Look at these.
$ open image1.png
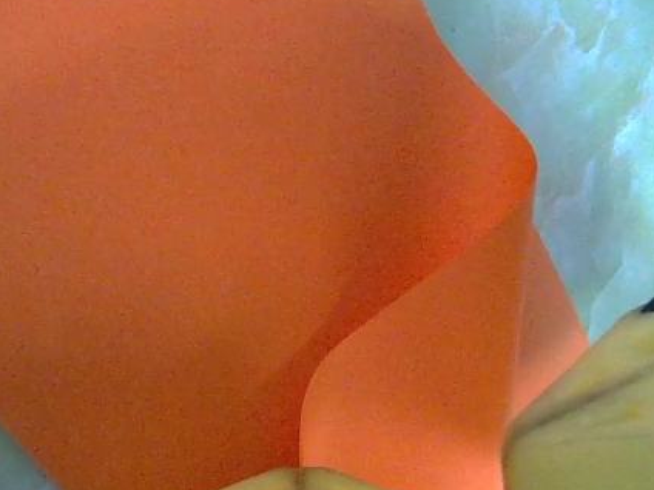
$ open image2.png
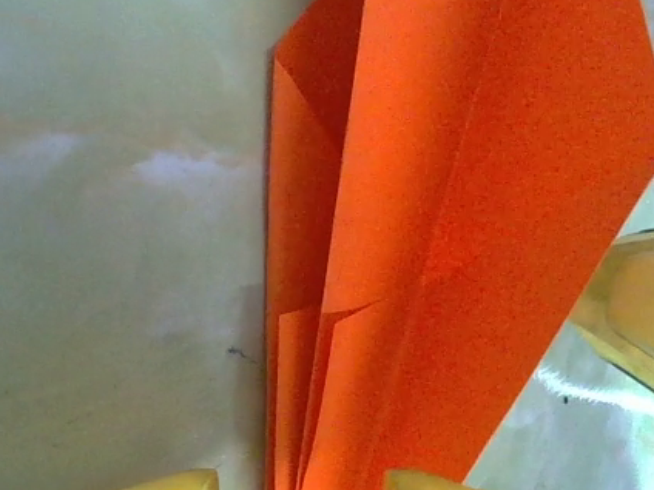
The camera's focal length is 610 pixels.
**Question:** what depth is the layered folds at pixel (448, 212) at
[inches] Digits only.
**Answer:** 5

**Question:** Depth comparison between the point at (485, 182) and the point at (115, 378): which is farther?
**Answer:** point at (485, 182)

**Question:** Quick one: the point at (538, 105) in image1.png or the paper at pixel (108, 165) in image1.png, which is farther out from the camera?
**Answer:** point at (538, 105) in image1.png

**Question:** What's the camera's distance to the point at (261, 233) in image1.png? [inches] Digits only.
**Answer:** 4

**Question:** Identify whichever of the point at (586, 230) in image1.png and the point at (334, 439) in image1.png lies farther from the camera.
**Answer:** point at (586, 230) in image1.png

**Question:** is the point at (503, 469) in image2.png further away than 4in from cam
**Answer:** Yes

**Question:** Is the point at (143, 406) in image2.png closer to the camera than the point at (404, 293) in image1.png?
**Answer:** Yes

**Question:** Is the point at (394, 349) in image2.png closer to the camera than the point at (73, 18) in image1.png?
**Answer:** No

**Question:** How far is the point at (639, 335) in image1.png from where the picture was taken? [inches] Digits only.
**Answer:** 4

